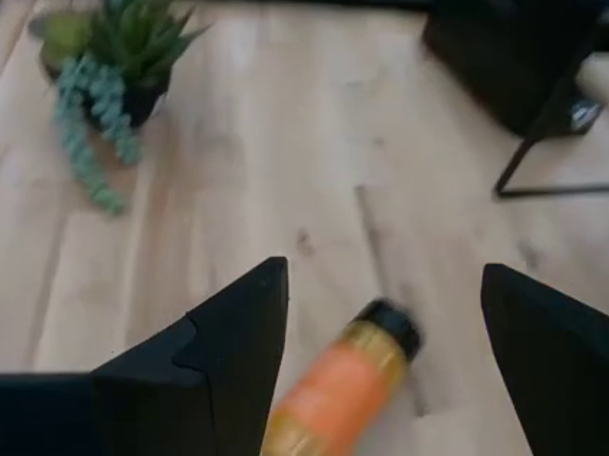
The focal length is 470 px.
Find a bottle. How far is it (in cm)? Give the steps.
Position in the image: (331, 387)
Edge pixels: (311, 367), (377, 415)
Apparent size = √((377 − 311)² + (415 − 367)²) = 82 px
Physical size ≈ 4.4 cm
Depth = focal length × physical size ÷ apparent size = 470 × 4.4 ÷ 82 = 25.2 cm
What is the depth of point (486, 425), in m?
0.290
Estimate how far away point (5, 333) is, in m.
0.279
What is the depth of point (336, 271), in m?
0.348
